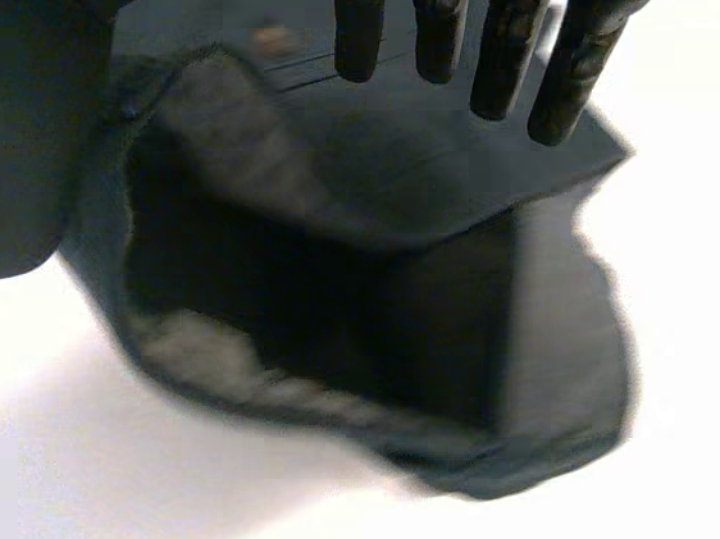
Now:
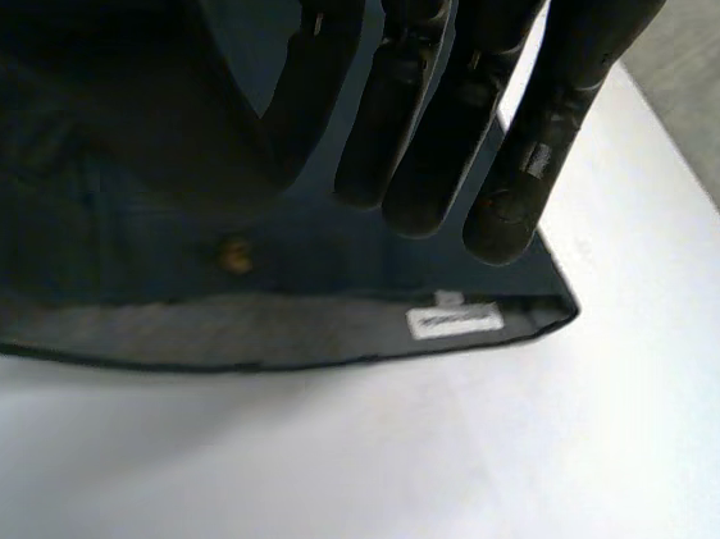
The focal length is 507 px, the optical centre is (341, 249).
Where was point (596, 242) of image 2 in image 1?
[673, 94]
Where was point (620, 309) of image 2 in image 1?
[699, 158]
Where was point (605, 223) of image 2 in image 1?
[682, 74]
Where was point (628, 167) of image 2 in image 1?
[709, 15]
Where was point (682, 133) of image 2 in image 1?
out of view
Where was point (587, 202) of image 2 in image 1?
[663, 54]
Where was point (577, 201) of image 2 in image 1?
[652, 54]
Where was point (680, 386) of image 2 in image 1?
out of view
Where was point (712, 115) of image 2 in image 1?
out of view
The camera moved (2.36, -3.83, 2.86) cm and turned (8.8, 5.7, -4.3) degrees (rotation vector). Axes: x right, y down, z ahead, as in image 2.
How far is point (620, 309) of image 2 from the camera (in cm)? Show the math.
Same point in image 1: (699, 158)
Lens distortion: small
With the camera's turn undone = (699, 158) rotated by (-8.8, -5.7, 4.3) degrees = (627, 263)
Parallax in y = 263 - 309 = -46 px
Pixels from centre = 263 - 249 = 14 px
Depth = (focal length · move down - pixels from centre · move ahead) / parallax = (507 · (-3.83) - 14 · 2.86) / (-46) = (-1941.81 - 40.04) / (-46) = -1981.85 / (-46) = 43.1 cm
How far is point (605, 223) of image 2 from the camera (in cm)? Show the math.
Same point in image 1: (682, 74)
Lens distortion: small
With the camera's turn undone = (682, 74) rotated by (-8.8, -5.7, 4.3) degrees = (611, 186)
Parallax in y = 186 - 223 = -37 px
Pixels from centre = 186 - 249 = -63 px
Depth = (focal length · move down - pixels from centre · move ahead) / parallax = (507 · (-3.83) - (-63) · 2.86) / (-37) = (-1941.81 - (-180.18)) / (-37) = -1761.63 / (-37) = 47.6 cm
